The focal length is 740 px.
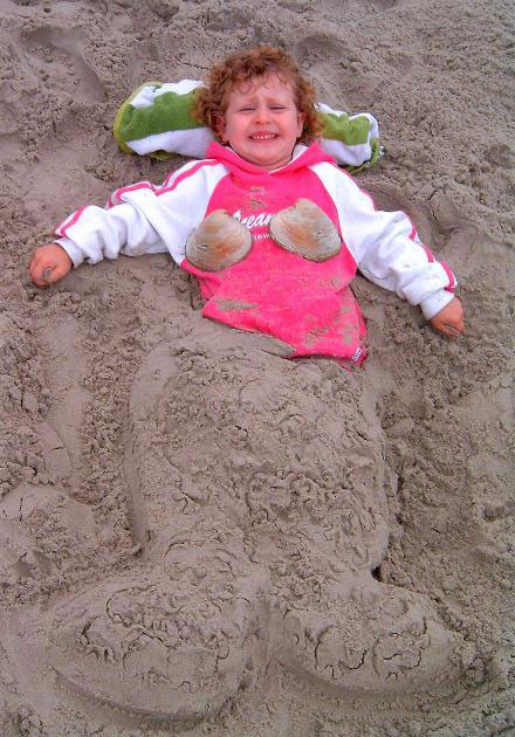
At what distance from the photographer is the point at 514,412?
2518mm

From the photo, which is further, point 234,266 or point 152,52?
point 152,52

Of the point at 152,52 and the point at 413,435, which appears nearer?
the point at 413,435

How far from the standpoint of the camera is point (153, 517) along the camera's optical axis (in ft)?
6.62

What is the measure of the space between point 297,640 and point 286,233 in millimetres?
1359

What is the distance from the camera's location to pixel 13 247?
257cm

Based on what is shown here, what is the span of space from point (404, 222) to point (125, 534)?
1.51 meters

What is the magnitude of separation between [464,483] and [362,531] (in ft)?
1.46

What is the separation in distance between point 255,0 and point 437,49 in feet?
2.84

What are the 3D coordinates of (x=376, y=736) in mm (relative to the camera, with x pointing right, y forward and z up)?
(287, 1786, -889)

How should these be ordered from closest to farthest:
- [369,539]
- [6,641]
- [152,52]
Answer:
[6,641] → [369,539] → [152,52]

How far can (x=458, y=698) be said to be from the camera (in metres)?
1.86

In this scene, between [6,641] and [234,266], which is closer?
[6,641]

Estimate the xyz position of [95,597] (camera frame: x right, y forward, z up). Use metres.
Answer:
(-0.41, 1.85, -0.57)

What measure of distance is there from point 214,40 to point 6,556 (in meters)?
2.35

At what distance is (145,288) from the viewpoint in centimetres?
261

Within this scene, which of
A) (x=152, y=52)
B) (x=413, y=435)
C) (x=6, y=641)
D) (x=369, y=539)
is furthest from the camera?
(x=152, y=52)

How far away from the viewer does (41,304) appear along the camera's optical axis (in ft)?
8.20

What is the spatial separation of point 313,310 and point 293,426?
506 millimetres

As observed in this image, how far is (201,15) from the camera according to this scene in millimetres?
3219

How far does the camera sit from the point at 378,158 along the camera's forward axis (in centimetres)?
306

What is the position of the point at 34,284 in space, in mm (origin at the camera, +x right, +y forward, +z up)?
(-766, 2541, 288)

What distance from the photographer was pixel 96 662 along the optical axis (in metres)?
1.73
